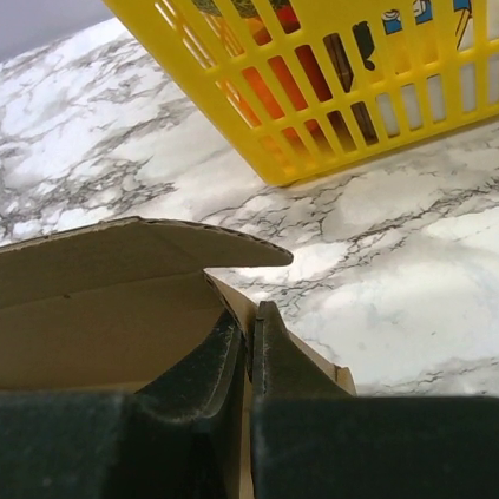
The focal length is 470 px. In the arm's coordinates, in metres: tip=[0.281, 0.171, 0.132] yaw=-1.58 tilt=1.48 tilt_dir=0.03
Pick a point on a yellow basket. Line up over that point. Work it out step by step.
Yellow basket: at (284, 80)
Going straight down, the gripper lands at: (252, 316)
Offset right in the image ≈ 0.006 m
Offset up in the image ≈ 0.150 m
Image right, in the arm's axes = (cos(yaw), sin(yaw)) = (cos(-1.58), sin(-1.58)) = (-0.009, -1.000)
Image up, in the arm's axes = (-sin(yaw), cos(yaw)) = (1.000, -0.009)
Move = offset right × image right + offset up × image up = 0.006 × (-0.009, -1.000) + 0.150 × (1.000, -0.009) = (0.150, -0.007) m
Goal = tip + move = (0.281, 0.171) + (0.150, -0.007) = (0.431, 0.164) m
Distance to move = √(0.150² + (-0.007)²) = 0.150 m
Lined up already (within 0.02 m)? 0.150 ≥ 0.02, so no
